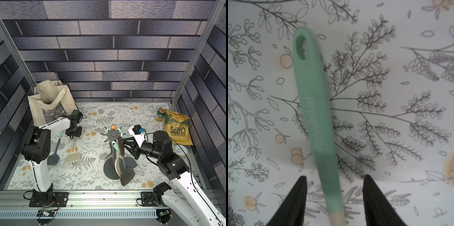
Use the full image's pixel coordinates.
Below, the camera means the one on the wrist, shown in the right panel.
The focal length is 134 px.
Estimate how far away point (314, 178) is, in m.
0.108
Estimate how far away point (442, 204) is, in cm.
9.6
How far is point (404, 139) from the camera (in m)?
0.090
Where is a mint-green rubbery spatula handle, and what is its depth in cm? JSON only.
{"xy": [313, 103], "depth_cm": 8.5}
